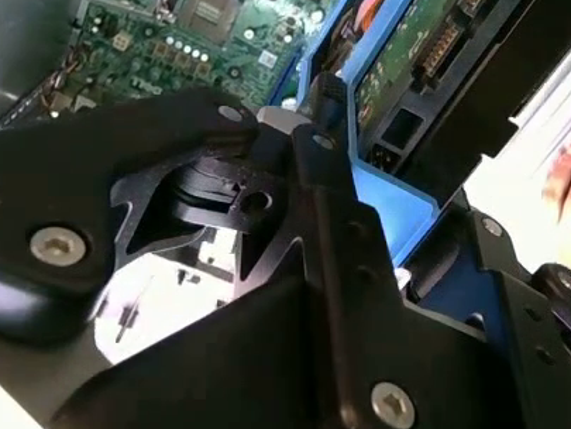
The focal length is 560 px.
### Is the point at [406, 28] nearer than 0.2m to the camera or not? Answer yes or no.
Yes.

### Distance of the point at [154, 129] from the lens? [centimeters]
About 9.7cm.

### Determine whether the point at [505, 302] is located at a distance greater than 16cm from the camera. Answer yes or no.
No.

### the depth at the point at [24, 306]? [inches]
It's about 2.6in away.

